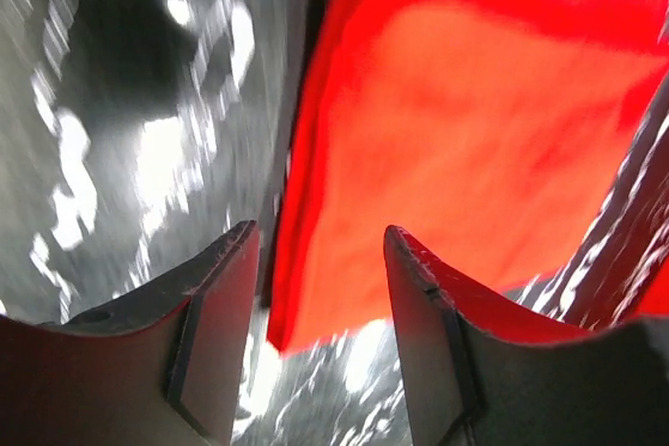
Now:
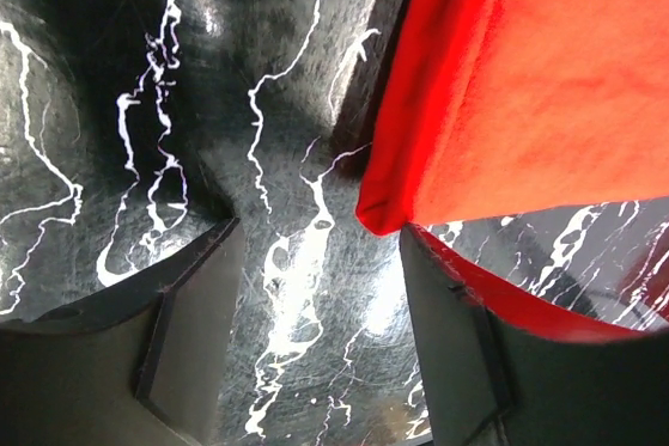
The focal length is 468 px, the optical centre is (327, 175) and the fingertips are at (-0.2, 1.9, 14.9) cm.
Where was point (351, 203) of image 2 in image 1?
[261, 331]
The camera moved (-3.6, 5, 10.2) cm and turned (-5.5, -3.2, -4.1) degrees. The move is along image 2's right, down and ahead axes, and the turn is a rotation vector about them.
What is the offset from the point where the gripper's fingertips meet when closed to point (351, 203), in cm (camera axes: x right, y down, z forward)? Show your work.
Same point in image 1: (261, 331)
Lens distortion: small
Corrected for the turn = (261, 331) rotated by (5.5, 3.2, 4.1) degrees = (280, 278)
Disparity in y = 278 − 203 = 75 px
Pixels from centre = 278 − 175 = 103 px
Depth = (focal length × move down − pixels from centre × move ahead) / disparity = (468 × 5 − 103 × 10.2) / 75 = (2340 − 1050.6) / 75 = 1289.4 / 75 = 17.2 cm
Right of the camera = (x − centre x) × depth / focal length = (351 − 327) × 17.2 / 468 = 0.9 cm
Down from the camera = (y − centre y) × depth / focal length = (203 − 175) × 17.2 / 468 = 1.0 cm
Offset = (right, down, depth) − fingertips = (0.9, 1.0, 17.2) − (-0.2, 1.9, 14.9) = (1.1, -0.9, 2.3) cm
Between the fingers? no
